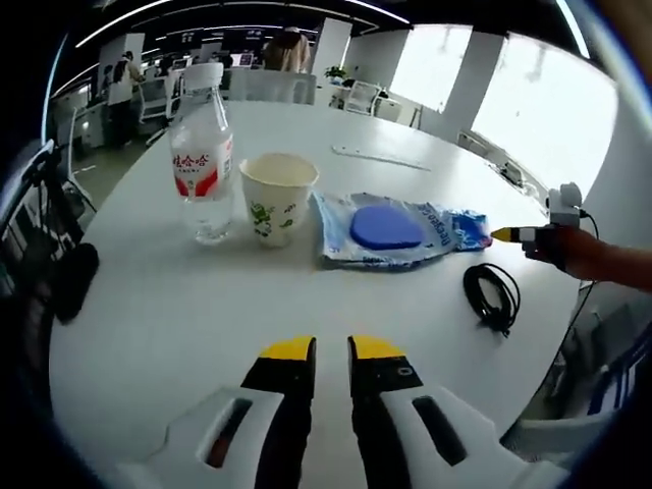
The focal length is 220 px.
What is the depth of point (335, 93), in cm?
290.3
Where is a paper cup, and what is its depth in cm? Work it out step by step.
Pixel: (292, 178)
Endpoints: (276, 154), (290, 242)
Apparent size = sqrt((290 - 276)^2 + (242 - 154)^2) = 89 px
Real size ≈ 9.3 cm
Depth = focal length * real size / apparent size = 220 * 9.3 / 89 = 23.0 cm
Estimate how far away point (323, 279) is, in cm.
20.8
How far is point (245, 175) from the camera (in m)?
0.16
